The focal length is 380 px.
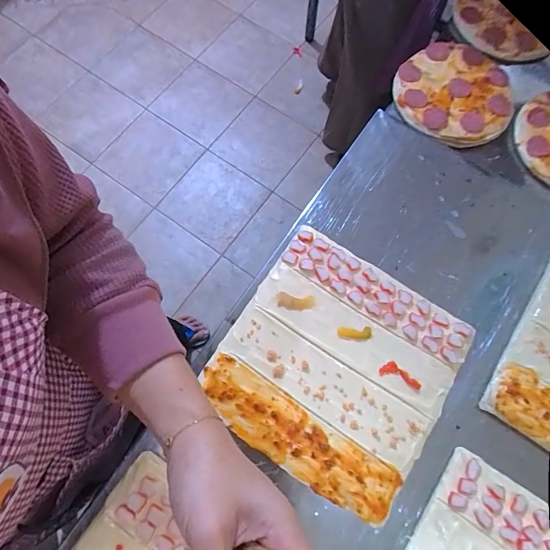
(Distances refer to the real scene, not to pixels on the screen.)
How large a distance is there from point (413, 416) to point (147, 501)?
29.8 cm

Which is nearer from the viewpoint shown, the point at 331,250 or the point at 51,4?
the point at 331,250

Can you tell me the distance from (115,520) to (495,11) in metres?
0.994

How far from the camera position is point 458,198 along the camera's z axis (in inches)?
20.69

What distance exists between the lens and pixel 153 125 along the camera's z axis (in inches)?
62.00

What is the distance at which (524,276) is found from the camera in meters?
0.498

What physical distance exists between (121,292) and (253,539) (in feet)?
0.588

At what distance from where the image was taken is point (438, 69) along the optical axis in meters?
0.667

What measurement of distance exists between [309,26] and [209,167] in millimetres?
1163

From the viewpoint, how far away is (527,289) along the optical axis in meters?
0.493

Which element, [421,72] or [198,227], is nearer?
[421,72]

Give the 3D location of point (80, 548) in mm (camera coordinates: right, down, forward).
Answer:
(-193, 272, 382)

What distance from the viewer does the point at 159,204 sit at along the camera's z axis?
142.1 centimetres

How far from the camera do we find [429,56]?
688 millimetres

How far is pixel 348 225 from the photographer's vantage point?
518mm

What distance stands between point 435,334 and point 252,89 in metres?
1.399

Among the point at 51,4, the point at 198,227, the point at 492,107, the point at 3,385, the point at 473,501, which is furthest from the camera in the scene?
the point at 51,4

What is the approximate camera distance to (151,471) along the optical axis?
40.0 centimetres

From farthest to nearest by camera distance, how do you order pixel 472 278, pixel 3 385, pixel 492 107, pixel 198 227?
pixel 198 227
pixel 492 107
pixel 472 278
pixel 3 385

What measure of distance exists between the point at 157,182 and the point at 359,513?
1.287 metres

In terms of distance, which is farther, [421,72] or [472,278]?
[421,72]

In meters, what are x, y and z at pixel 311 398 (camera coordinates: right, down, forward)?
(0.041, 0.140, 0.436)

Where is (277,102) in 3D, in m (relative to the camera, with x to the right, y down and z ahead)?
(0.009, -0.683, 1.523)
